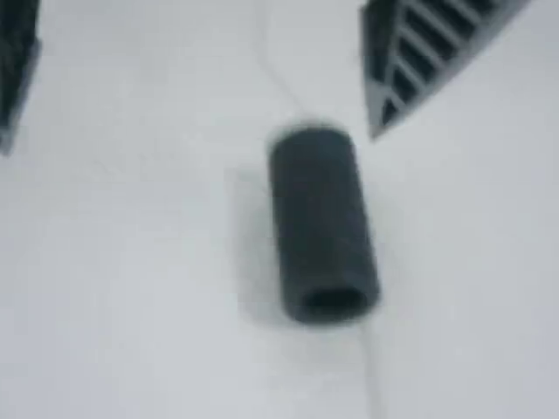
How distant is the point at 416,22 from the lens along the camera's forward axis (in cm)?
6.9

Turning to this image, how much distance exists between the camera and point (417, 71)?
7.5cm

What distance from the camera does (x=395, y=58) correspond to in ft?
0.248

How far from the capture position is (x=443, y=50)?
0.069 m

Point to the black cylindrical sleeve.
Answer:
[322,225]
